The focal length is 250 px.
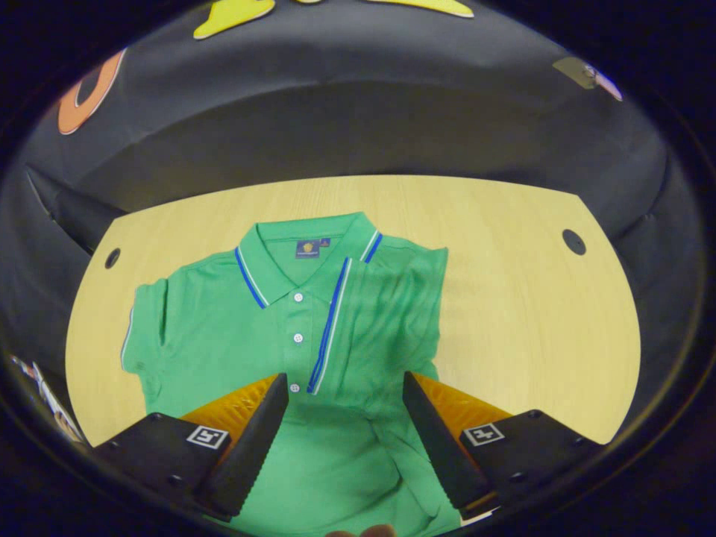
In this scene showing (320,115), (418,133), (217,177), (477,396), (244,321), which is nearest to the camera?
(477,396)

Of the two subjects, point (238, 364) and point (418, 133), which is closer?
point (238, 364)

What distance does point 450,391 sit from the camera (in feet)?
0.364

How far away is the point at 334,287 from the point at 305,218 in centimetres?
13.0

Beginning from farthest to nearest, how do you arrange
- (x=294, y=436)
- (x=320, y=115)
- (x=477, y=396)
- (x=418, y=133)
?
(x=418, y=133), (x=320, y=115), (x=477, y=396), (x=294, y=436)

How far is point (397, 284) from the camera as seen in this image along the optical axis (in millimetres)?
234

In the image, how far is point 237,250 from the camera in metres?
0.275

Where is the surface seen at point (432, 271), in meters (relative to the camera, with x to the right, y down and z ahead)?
(0.074, 0.003, 0.228)

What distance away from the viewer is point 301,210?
0.322 meters

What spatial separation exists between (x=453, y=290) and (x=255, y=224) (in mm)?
261

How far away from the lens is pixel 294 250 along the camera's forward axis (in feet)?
0.908

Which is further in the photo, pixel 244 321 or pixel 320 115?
pixel 320 115

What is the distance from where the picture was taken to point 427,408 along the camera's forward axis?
0.317 ft

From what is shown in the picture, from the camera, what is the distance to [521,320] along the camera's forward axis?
8.56 inches

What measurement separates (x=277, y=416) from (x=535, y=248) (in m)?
0.365

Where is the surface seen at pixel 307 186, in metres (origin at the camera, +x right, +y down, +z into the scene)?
(-0.077, -0.147, 0.352)

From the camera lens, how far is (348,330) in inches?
8.50

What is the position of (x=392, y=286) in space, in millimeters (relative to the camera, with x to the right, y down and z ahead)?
(35, 20, 238)

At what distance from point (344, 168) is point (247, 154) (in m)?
0.154

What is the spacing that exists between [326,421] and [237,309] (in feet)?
0.524

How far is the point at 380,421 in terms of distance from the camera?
163 millimetres

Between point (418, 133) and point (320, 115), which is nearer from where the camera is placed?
point (320, 115)

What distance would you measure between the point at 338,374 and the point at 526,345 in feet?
0.665
